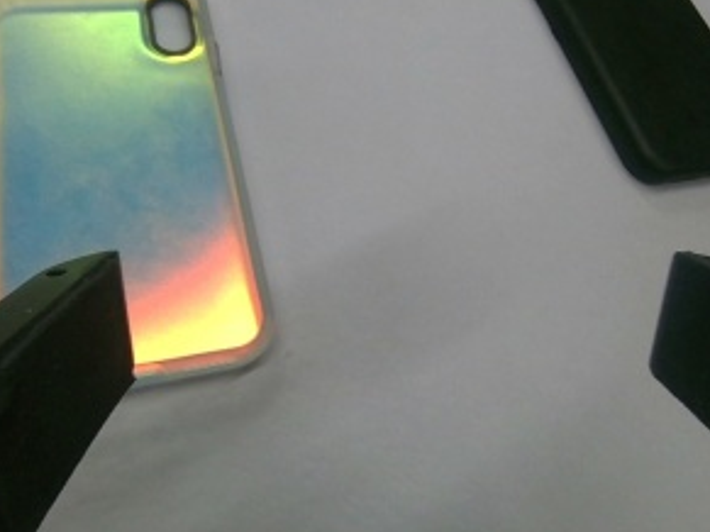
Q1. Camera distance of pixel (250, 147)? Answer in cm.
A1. Estimated at 17.7 centimeters.

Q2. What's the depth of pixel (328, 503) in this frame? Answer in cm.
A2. Roughly 13.8 centimeters from the viewpoint.

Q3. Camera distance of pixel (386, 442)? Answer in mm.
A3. Approximately 148 millimeters.

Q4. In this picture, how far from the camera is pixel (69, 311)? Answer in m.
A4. Around 0.071 meters.

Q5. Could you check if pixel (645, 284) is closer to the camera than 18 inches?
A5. yep

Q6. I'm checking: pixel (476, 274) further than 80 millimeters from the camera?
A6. yep

